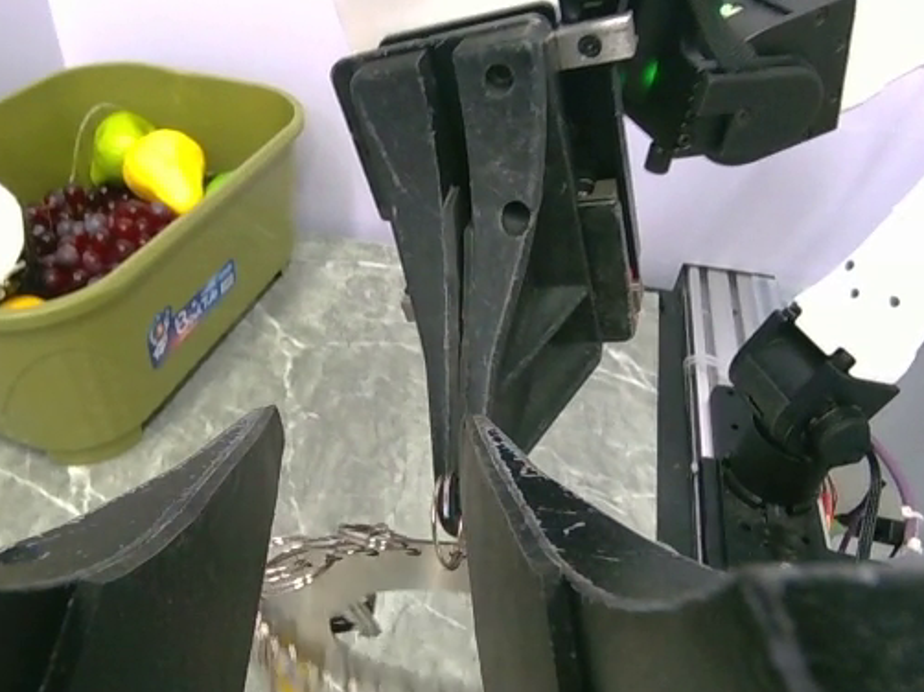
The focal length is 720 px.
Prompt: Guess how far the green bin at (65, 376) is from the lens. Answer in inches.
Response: Somewhere near 18.8 inches.

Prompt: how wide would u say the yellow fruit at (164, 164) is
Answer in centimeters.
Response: I'd estimate 7.8 centimeters.

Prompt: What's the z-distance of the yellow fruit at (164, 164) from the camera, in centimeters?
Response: That's 66.5 centimeters.

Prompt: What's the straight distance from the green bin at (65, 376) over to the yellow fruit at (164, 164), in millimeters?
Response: It's about 265 millimeters.

